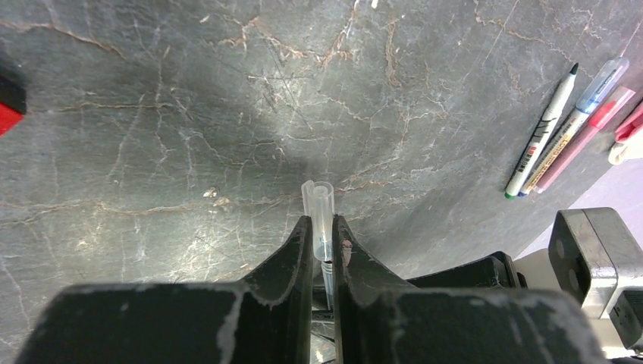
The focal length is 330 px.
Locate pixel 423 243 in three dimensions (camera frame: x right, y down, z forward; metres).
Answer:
(0.084, 0.052, 0.284)

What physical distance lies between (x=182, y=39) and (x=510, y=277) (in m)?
0.197

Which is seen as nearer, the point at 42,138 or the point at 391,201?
the point at 42,138

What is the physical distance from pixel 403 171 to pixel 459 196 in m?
0.093

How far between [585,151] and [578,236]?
0.983 feet

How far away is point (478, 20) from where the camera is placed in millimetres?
140

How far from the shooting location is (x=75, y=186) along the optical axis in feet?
0.314

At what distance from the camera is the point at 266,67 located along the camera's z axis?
4.07 inches

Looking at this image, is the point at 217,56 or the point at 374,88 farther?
the point at 374,88

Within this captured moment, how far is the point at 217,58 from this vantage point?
0.094 meters

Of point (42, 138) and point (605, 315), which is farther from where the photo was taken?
point (605, 315)

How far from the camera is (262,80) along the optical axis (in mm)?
106

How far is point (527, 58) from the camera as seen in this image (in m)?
0.181

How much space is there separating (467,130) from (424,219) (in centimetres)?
8.0

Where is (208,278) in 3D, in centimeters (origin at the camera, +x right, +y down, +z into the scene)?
(-5.7, 4.6, 15.7)

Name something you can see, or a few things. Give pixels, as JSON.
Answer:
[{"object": "clear cap", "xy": [318, 201]}]

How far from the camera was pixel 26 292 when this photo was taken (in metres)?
0.110

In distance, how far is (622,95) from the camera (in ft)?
0.942
